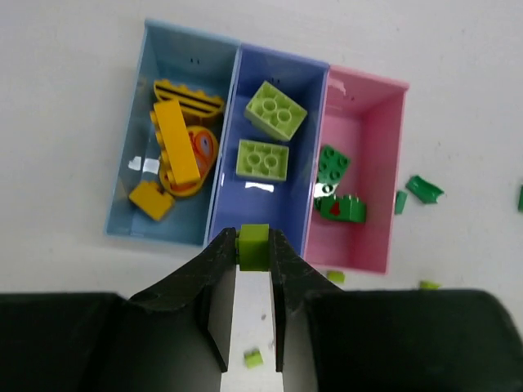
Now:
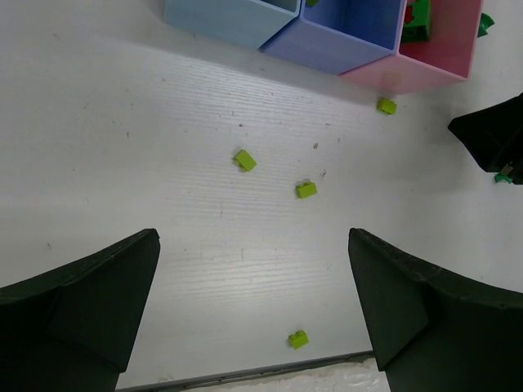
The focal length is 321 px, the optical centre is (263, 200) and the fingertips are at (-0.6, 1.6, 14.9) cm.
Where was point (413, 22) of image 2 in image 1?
[340, 215]
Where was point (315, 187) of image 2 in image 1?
[260, 356]
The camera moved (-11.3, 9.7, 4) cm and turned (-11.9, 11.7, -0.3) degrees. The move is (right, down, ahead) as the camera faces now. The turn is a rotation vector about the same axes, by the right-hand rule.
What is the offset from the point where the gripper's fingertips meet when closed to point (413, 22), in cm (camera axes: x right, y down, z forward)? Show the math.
Same point in image 1: (340, 215)
Lens distortion: small
Corrected for the turn = (340, 215) rotated by (11.9, -11.7, 0.3) degrees = (273, 148)
Parallax in x = 273 - 413 = -140 px
Pixels from centre = 273 - 263 = 10 px
Depth = (focal length * move right - pixels from centre * move ahead) / parallax = (321 * (-11.3) - 10 * 4) / (-140) = (-3627.3 - 40) / (-140) = -3667.3 / (-140) = 26.2 cm
Right of the camera: about 12.4 cm
Down from the camera: about -14.8 cm
Offset = (right, down, depth) - fingertips = (12.4, -14.8, 26.2) - (-0.6, 1.6, 14.9) = (13.0, -16.4, 11.3) cm
Would closing now pinch that exact spot? no
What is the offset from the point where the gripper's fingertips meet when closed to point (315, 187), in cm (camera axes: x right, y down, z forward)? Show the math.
Same point in image 1: (260, 356)
Lens distortion: small
Corrected for the turn = (260, 356) rotated by (11.9, -11.7, 0.3) degrees = (195, 282)
Parallax in x = 195 - 315 = -120 px
Pixels from centre = 195 - 263 = -68 px
Depth = (focal length * move right - pixels from centre * move ahead) / parallax = (321 * (-11.3) - (-68) * 4) / (-120) = (-3627.3 - (-272)) / (-120) = -3355.3 / (-120) = 28.0 cm
Right of the camera = (x - centre x) * depth / focal length = (315 - 263) * 28.0 / 321 = 4.5 cm
Down from the camera = (y - centre y) * depth / focal length = (187 - 200) * 28.0 / 321 = -1.1 cm
Offset = (right, down, depth) - fingertips = (4.5, -1.1, 28.0) - (-0.6, 1.6, 14.9) = (5.1, -2.7, 13.1) cm
Would closing now pinch that exact spot? no
